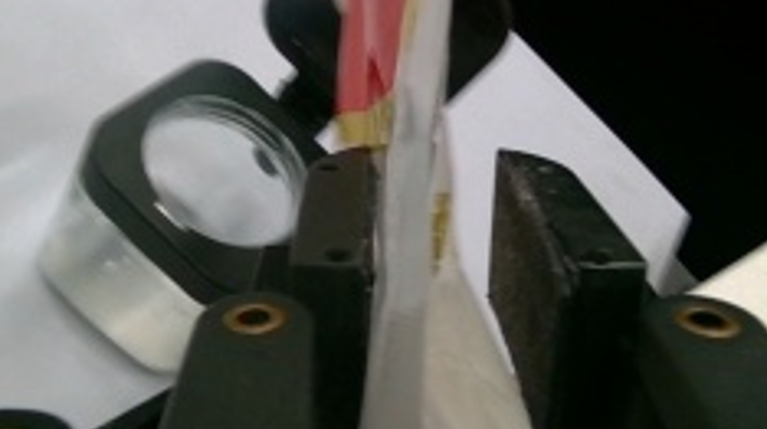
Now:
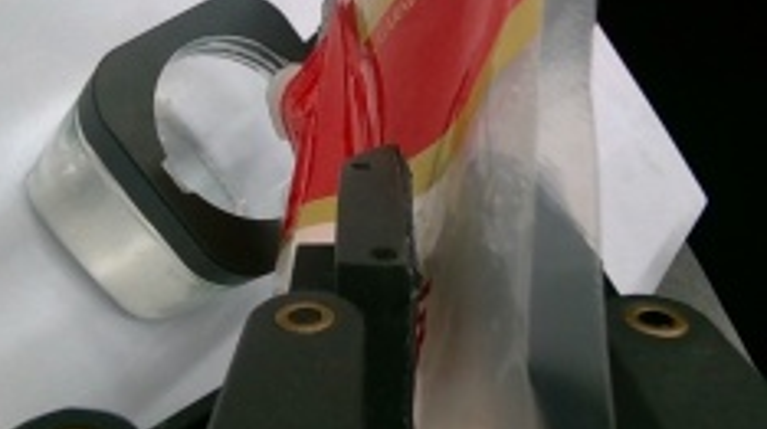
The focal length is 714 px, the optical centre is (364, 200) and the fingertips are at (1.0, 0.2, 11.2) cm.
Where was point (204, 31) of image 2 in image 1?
[181, 92]
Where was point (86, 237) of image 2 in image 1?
[99, 300]
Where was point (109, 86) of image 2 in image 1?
[101, 145]
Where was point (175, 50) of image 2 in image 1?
[157, 110]
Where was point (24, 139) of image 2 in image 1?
[33, 224]
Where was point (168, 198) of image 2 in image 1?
[168, 235]
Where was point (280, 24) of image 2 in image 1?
[247, 83]
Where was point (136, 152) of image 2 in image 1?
[133, 197]
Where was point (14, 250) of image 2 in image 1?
[36, 324]
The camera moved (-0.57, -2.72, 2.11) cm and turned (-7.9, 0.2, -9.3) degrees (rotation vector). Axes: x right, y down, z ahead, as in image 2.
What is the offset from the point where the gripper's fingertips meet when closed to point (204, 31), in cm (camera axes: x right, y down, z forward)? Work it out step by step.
Match in image 1: (181, 92)
Lens distortion: small
Corrected for the turn = (181, 92) rotated by (7.9, -0.2, 9.3) degrees = (201, -41)
Shift in y = -41 - 31 = -72 px
Pixels from centre = -41 - 200 = -241 px
Depth = (focal length * move down - pixels from centre * move ahead) / shift = (714 * (-2.72) - (-241) * 2.11) / (-72) = (-1942.08 - (-508.51)) / (-72) = -1433.57 / (-72) = 19.9 cm
Right of the camera = (x - centre x) * depth / focal length = (204 - 364) * 19.9 / 714 = -4.5 cm
Down from the camera = (y - centre y) * depth / focal length = (31 - 200) * 19.9 / 714 = -4.7 cm
From the fingertips = (right, down, depth) - fingertips = (-4.5, -4.7, 19.9) - (1.0, 0.2, 11.2) = (-5.5, -4.9, 8.7) cm
Would closing now pinch that exact spot? no
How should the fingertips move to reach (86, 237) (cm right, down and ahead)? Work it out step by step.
Match in image 1: (99, 300)
Lens distortion: small
Corrected for the turn = (99, 300) rotated by (7.9, -0.2, 9.3) degrees = (93, 157)
Shift in y = 157 - 237 = -80 px
Pixels from centre = 157 - 200 = -43 px
Depth = (focal length * move down - pixels from centre * move ahead) / shift = (714 * (-2.72) - (-43) * 2.11) / (-80) = (-1942.08 - (-90.73)) / (-80) = -1851.35 / (-80) = 23.1 cm
Right of the camera = (x - centre x) * depth / focal length = (86 - 364) * 23.1 / 714 = -9.0 cm
Down from the camera = (y - centre y) * depth / focal length = (237 - 200) * 23.1 / 714 = 1.2 cm
From the fingertips = (right, down, depth) - fingertips = (-9.0, 1.2, 23.1) - (1.0, 0.2, 11.2) = (-10.0, 1.0, 11.9) cm
Would closing now pinch that exact spot? no
